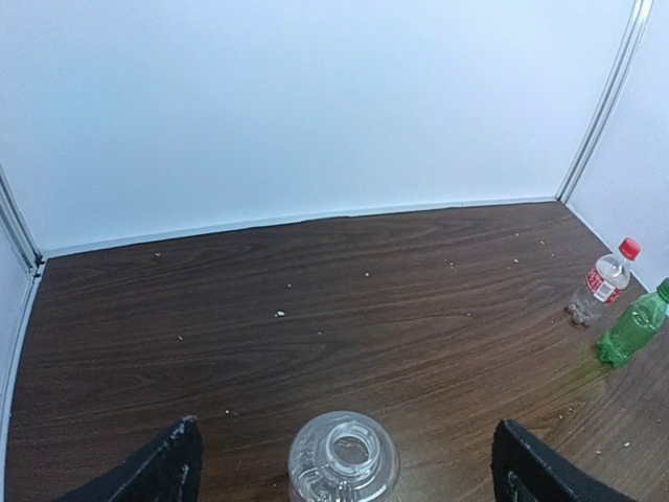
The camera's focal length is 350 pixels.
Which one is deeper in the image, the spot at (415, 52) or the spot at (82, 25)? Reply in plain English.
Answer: Of the spot at (82, 25) and the spot at (415, 52), the one farther from the camera is the spot at (415, 52).
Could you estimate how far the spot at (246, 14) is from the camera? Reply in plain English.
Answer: The camera sees the spot at (246, 14) at a depth of 35.2 centimetres.
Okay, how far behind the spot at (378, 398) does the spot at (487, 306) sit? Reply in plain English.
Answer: The camera's distance to the spot at (487, 306) is greater than its distance to the spot at (378, 398) by 12.1 centimetres.
